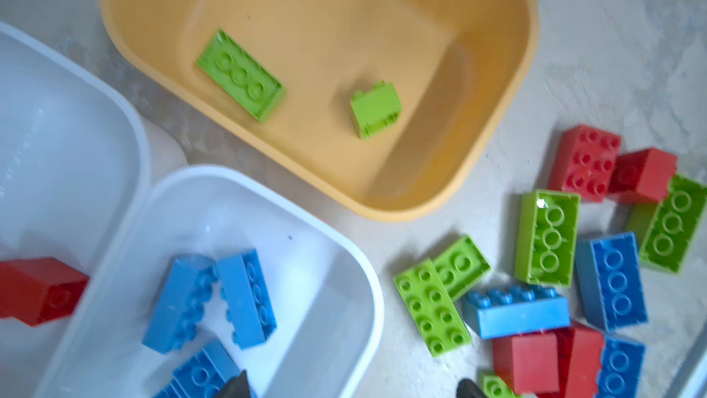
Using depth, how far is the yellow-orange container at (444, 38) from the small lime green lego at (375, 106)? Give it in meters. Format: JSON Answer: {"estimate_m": 0.088}
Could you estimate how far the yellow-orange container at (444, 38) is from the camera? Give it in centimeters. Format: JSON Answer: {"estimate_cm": 22.7}
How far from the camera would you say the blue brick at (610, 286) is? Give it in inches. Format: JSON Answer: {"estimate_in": 8.5}
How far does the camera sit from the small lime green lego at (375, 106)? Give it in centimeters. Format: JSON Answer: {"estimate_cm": 19.8}
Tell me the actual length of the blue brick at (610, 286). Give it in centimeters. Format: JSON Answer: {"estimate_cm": 6.4}
